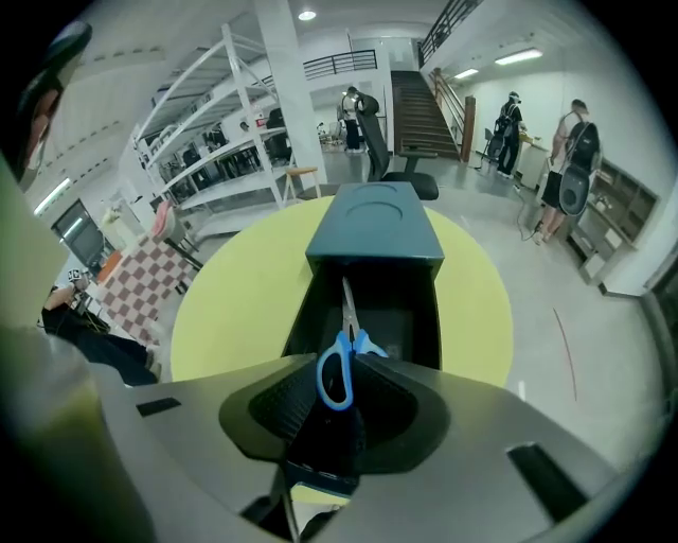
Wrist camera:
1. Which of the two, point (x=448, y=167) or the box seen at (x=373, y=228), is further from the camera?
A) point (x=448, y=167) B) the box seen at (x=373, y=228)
A
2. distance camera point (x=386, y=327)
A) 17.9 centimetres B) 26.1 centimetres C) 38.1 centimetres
A
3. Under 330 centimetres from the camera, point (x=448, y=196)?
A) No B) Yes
B
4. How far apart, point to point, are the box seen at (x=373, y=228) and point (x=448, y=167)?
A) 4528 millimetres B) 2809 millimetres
B
